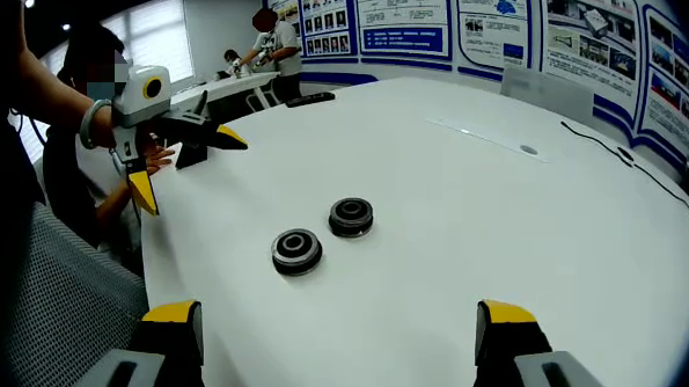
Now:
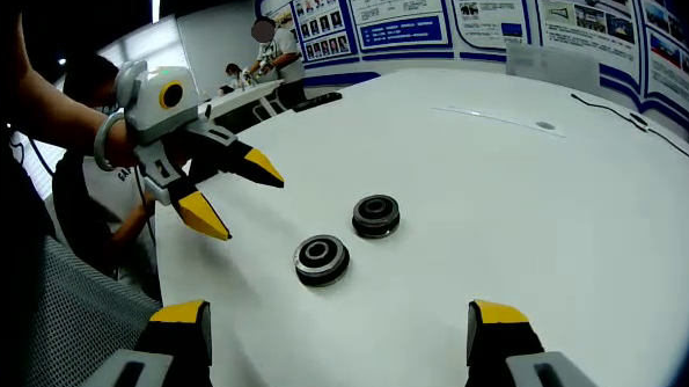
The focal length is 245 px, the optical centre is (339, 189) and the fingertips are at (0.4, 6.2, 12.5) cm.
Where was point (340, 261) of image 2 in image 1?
[313, 254]
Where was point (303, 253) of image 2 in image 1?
[281, 243]
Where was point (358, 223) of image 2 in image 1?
[334, 221]
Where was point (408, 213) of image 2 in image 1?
[382, 217]
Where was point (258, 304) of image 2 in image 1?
[234, 286]
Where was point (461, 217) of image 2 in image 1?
[432, 226]
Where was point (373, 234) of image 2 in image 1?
[347, 233]
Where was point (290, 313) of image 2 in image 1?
[264, 298]
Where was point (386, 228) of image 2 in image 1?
[359, 229]
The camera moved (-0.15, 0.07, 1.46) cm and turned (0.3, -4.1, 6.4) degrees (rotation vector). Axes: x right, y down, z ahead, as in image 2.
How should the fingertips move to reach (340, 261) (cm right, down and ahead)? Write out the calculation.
Match in image 1: (313, 254)
Lens distortion: small
Without the rotation = (313, 254) rotated by (-0.3, 4.1, -6.4) degrees = (338, 257)
Parallax in y = 257 - 261 = -4 px, too small to triangulate
Depth ≈ 18.1 cm
Right of the camera ≈ 0.1 cm
Down from the camera ≈ 5.5 cm
Offset = (right, down, depth) - fingertips = (0.1, 5.5, 18.1) - (0.4, 6.2, 12.5) = (-0.3, -0.7, 5.6) cm
Between the fingers? no
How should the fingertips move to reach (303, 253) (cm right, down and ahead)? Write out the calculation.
Match in image 1: (281, 243)
Lens distortion: small
Without the rotation = (281, 243) rotated by (-0.3, 4.1, -6.4) degrees = (305, 249)
Parallax in y = 249 - 253 = -4 px, too small to triangulate
Depth ≈ 19.0 cm
Right of the camera = (x - centre x) * depth / focal length = (303 - 339) * 19.0 / 245 = -2.8 cm
Down from the camera = (y - centre y) * depth / focal length = (253 - 189) * 19.0 / 245 = 5.0 cm
Offset = (right, down, depth) - fingertips = (-2.8, 5.0, 19.0) - (0.4, 6.2, 12.5) = (-3.2, -1.2, 6.5) cm
Between the fingers? no
